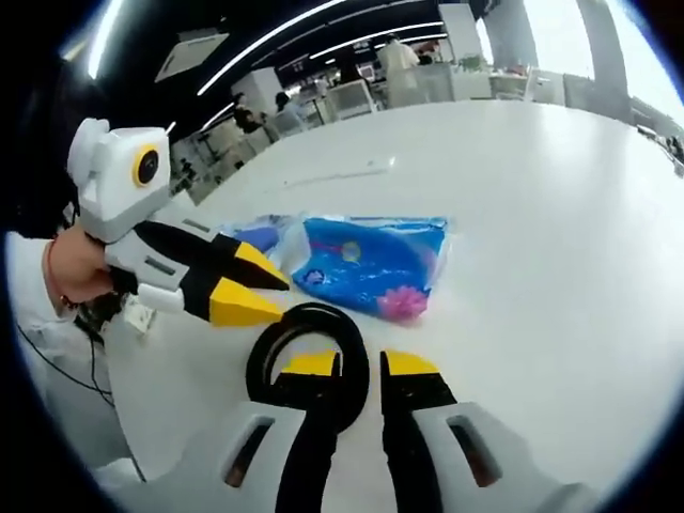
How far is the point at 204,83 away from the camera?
3.245m

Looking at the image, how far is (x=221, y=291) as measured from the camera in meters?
0.114

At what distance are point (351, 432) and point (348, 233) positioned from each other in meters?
0.159

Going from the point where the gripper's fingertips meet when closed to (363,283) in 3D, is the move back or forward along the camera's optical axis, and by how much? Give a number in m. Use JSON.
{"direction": "forward", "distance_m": 0.052}

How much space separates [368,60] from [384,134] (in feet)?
9.824

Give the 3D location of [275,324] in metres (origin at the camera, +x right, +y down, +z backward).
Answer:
(-0.068, 0.064, -0.178)

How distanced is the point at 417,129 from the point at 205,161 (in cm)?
541.6

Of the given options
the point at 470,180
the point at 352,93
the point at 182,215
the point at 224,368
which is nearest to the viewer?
the point at 182,215

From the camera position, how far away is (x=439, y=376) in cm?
7.7

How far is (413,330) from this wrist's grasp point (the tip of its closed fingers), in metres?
0.035

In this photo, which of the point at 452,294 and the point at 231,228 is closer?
the point at 452,294

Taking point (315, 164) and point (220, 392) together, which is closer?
point (220, 392)

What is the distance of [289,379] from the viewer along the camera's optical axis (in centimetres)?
7.2

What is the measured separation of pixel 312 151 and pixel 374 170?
0.319 meters

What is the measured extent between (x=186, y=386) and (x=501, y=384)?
28.1 cm

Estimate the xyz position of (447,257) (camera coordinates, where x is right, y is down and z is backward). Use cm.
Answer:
(7.9, 0.6, -18.2)

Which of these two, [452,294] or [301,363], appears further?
[452,294]

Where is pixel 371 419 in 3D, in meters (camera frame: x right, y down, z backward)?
(0.010, 0.104, -0.109)

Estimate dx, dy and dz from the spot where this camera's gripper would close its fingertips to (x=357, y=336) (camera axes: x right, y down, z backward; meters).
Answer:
(-0.009, 0.005, -0.022)

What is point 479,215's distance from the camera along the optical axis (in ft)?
0.673

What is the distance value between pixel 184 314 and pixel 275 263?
170 mm

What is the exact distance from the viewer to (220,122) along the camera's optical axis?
4112mm

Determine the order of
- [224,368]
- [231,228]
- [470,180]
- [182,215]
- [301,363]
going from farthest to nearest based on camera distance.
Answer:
[231,228] > [470,180] > [224,368] > [182,215] > [301,363]

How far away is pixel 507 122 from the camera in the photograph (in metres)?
0.385

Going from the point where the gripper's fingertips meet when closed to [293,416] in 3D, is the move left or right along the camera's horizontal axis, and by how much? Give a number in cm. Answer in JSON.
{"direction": "left", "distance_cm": 3.0}

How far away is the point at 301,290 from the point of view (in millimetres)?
210

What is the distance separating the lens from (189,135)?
151.37 inches
